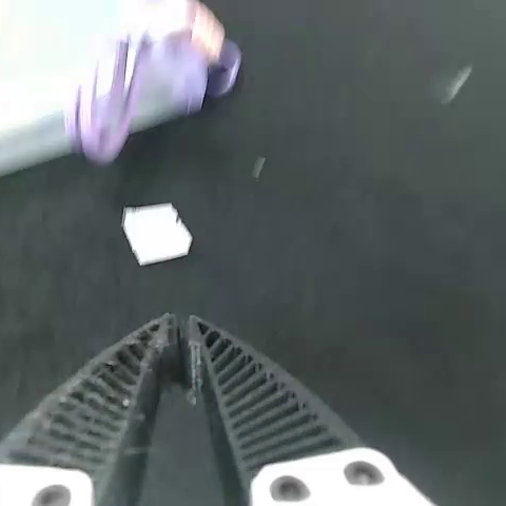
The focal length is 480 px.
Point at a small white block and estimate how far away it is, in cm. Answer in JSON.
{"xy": [156, 233], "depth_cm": 21.5}
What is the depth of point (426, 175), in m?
0.25
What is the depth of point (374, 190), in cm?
24.3
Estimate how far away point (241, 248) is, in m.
0.22
